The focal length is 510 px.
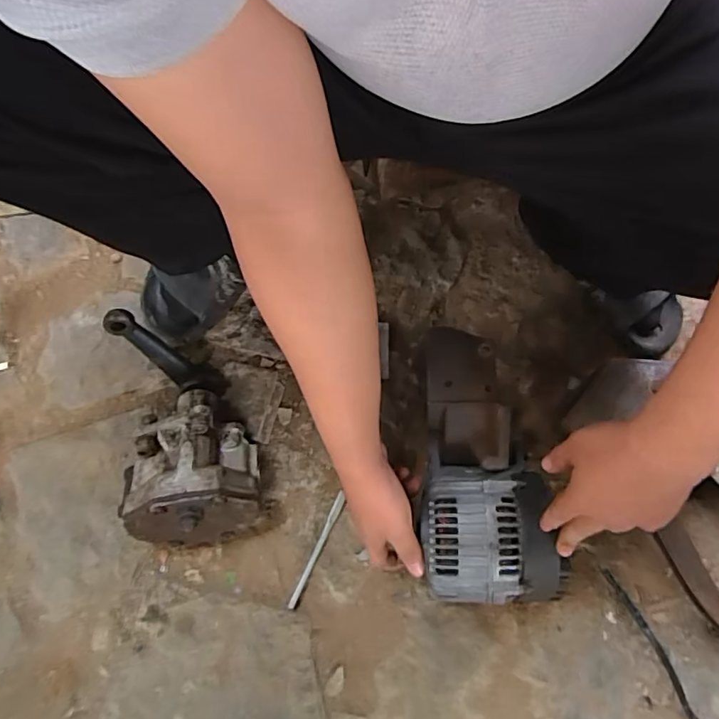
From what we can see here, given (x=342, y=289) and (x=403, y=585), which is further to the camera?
(x=403, y=585)

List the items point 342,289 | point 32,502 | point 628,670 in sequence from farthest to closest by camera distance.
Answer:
point 32,502 → point 628,670 → point 342,289

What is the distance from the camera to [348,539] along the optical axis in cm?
65.8

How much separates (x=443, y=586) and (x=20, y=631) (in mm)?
472

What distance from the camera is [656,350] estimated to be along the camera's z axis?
649 mm

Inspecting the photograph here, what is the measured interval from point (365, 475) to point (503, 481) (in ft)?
0.518

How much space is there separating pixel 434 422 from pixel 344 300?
229 mm

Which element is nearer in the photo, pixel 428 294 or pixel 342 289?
pixel 342 289

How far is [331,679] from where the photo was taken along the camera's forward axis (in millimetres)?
624

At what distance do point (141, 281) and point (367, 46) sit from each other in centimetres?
53.3

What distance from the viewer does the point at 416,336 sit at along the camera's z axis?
0.727m

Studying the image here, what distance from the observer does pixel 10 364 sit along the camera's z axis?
2.305ft

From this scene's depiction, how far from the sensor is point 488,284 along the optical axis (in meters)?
0.717

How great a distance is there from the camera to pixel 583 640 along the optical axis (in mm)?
616

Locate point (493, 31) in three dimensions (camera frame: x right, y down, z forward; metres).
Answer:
(0.076, -0.184, 0.257)

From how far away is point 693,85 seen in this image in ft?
1.045

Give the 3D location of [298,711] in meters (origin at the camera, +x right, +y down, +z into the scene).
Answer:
(-0.057, 0.361, 0.595)

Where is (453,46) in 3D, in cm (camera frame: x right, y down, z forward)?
(5.6, -18.4, 27.2)

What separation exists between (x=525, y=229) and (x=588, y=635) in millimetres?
529

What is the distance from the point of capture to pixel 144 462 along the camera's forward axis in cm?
61.4

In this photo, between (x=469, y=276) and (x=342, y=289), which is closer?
(x=342, y=289)

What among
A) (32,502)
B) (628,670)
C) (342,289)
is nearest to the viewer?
(342,289)

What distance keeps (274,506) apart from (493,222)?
49.6 centimetres
